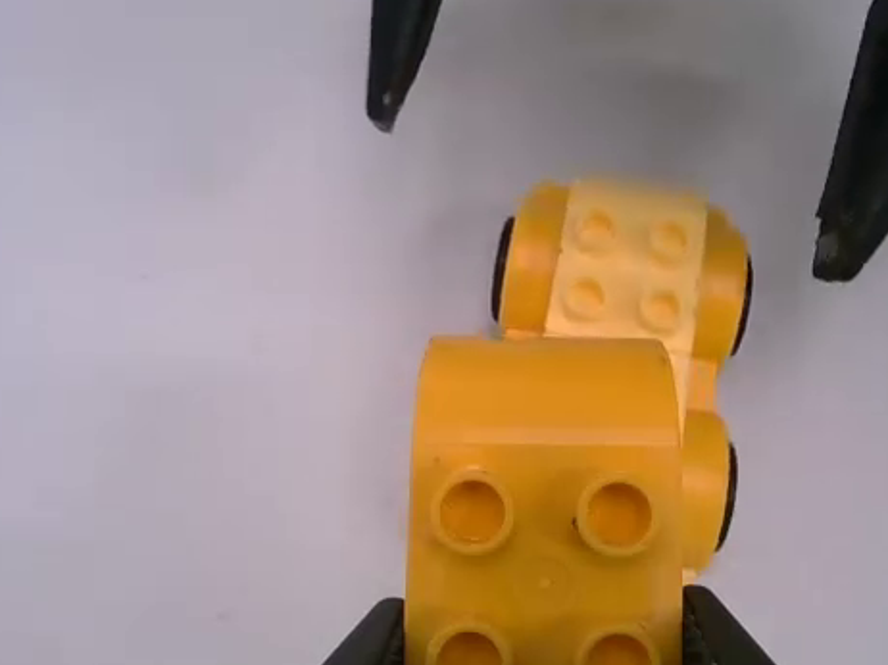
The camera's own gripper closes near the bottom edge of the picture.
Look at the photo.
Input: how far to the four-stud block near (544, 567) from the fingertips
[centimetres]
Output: 1.7
